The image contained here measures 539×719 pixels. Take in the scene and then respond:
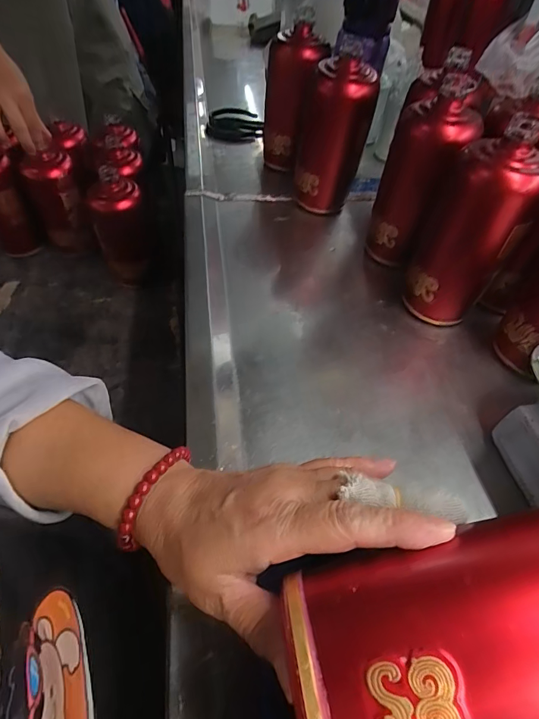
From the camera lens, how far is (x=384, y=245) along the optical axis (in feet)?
1.551

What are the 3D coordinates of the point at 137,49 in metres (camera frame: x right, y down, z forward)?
(-0.405, -0.952, 1.218)

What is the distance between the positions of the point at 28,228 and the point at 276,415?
61.2 centimetres

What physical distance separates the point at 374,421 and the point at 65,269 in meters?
0.602

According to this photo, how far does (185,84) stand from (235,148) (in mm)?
369

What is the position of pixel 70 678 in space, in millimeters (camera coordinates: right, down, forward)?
(-119, 191, 237)

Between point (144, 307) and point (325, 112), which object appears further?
point (144, 307)

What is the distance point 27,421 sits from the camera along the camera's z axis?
24.2 centimetres

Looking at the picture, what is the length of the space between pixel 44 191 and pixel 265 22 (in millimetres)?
889

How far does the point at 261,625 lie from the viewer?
0.558 ft

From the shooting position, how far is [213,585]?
0.601 feet

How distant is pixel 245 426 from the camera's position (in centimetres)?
32.7

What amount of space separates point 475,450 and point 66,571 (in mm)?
331

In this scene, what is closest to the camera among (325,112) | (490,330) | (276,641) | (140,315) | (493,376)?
(276,641)

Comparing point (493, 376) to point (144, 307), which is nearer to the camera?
point (493, 376)

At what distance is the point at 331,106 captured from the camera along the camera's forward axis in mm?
462

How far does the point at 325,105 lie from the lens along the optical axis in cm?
46.6

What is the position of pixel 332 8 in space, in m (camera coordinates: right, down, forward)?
(0.116, -0.646, 0.730)

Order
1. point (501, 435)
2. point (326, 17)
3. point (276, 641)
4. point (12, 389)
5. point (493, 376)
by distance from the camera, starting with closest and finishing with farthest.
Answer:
point (276, 641) < point (12, 389) < point (501, 435) < point (493, 376) < point (326, 17)

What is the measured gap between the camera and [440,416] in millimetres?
355

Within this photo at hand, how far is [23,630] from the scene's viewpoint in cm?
19.9

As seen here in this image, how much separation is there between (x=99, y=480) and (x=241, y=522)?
9.5 cm

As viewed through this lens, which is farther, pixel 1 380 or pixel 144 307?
pixel 144 307
